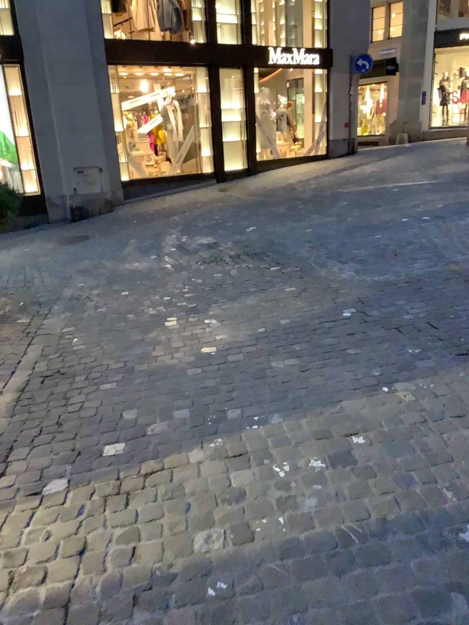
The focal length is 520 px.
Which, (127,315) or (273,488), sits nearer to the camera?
(273,488)

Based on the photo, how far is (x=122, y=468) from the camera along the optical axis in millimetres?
2250

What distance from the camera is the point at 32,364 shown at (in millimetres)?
3611

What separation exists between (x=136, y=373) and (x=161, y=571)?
166 cm

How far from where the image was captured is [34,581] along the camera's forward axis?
1687mm

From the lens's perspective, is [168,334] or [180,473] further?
[168,334]

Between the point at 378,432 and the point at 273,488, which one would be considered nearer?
the point at 273,488

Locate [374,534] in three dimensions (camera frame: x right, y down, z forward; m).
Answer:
(0.46, 0.75, 1.70)

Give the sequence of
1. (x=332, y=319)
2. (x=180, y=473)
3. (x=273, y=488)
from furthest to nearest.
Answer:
(x=332, y=319), (x=180, y=473), (x=273, y=488)

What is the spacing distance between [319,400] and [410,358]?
2.19 ft

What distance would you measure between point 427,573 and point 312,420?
97 centimetres

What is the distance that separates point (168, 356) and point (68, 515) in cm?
152

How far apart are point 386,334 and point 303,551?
191cm

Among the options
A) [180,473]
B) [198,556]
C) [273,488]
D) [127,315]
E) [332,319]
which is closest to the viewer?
[198,556]

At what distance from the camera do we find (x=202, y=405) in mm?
2729

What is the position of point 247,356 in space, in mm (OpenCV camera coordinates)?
(83, 319, 3266)

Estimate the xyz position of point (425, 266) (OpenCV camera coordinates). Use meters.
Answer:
(1.71, -0.35, 4.64)

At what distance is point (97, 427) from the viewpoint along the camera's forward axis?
8.63 feet

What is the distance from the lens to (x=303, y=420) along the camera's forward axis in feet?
8.05

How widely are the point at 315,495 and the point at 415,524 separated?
1.19ft

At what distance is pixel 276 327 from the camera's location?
3.70 m

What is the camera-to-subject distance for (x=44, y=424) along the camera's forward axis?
2.73m

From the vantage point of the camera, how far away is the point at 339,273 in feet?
15.8
